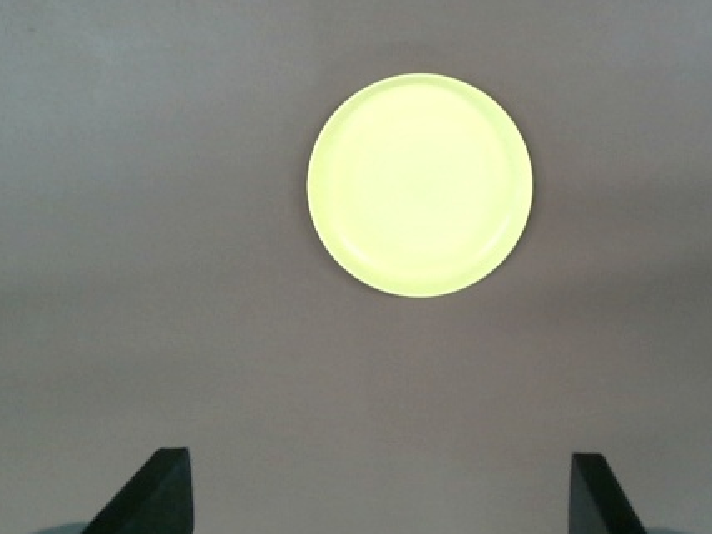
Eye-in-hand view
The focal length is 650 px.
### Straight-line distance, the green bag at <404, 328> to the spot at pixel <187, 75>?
I can't answer that: there isn't a green bag in the photo.

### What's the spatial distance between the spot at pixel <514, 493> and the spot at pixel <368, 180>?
Straight line: 324 mm.

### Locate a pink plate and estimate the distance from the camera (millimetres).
There isn't a pink plate in this view.

